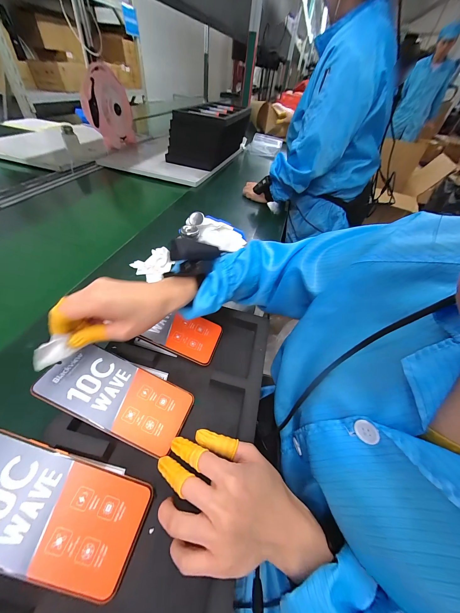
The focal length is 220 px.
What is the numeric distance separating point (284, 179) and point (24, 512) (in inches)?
33.22

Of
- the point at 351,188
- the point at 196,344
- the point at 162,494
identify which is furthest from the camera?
the point at 351,188

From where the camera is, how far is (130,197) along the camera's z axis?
0.979 metres

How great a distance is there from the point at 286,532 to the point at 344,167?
2.804 ft

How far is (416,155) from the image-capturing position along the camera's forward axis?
4.834ft

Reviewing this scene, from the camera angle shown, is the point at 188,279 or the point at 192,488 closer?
the point at 192,488

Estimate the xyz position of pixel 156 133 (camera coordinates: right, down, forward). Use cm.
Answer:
(-59.8, -141.8, 182.2)

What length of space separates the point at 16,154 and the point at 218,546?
4.795ft

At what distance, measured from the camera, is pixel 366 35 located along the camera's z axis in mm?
514

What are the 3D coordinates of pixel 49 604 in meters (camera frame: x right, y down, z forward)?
(-0.146, 0.242, 0.180)

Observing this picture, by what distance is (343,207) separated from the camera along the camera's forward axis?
31.71 inches

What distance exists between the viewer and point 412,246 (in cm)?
21.3

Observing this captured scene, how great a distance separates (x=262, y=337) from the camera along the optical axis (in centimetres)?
35.5

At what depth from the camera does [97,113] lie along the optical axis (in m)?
0.888

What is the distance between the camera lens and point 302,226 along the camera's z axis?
0.843 m

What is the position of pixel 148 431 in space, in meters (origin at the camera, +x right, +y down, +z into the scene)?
(-0.095, 0.144, 0.258)

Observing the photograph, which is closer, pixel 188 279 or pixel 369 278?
pixel 369 278

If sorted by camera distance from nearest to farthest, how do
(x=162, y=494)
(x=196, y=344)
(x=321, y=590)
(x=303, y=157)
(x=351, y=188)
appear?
(x=321, y=590)
(x=162, y=494)
(x=196, y=344)
(x=303, y=157)
(x=351, y=188)

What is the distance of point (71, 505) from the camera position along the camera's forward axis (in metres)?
0.202

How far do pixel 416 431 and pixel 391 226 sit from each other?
0.201m

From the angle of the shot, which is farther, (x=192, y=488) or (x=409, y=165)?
(x=409, y=165)

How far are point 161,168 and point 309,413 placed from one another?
1037 mm

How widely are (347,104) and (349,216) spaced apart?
1.139ft
